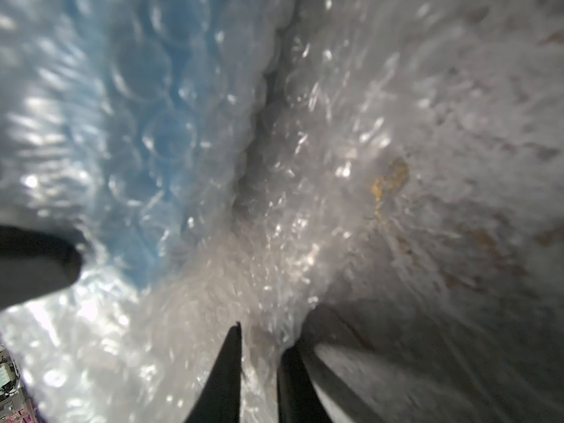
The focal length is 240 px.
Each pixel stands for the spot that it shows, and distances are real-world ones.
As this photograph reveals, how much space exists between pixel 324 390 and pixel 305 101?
0.087 meters

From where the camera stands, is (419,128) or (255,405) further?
(255,405)

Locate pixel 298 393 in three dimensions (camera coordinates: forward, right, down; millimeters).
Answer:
(64, 4, 45)

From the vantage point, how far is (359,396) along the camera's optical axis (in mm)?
77

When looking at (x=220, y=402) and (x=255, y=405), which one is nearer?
(x=220, y=402)

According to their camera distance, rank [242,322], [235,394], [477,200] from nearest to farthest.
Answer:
[477,200]
[235,394]
[242,322]

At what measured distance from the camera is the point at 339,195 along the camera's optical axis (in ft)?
0.220

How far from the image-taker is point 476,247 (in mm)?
54

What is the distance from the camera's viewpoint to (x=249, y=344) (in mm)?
96

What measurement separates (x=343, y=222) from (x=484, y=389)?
4.8 centimetres

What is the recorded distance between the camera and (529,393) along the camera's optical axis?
0.056m

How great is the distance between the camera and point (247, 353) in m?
0.098

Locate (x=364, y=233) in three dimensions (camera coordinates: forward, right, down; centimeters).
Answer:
(6.7, 2.2, 0.6)

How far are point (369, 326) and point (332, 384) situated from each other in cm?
2.6

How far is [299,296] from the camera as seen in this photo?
0.081 meters

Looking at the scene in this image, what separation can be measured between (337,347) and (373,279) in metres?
0.026

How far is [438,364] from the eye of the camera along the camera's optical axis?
64mm
